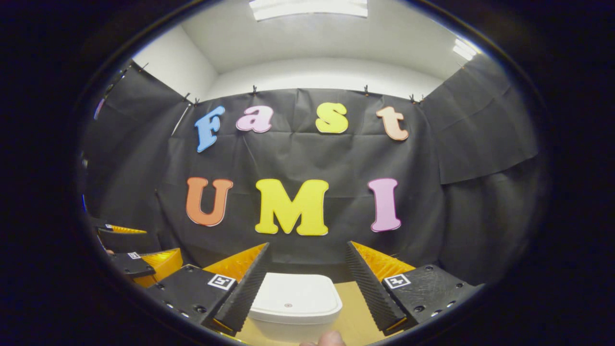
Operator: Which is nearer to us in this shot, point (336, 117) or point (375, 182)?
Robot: point (375, 182)
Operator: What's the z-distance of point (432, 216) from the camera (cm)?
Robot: approximately 63.3 cm
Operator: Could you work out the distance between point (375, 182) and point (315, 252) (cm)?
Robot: approximately 47.7 cm
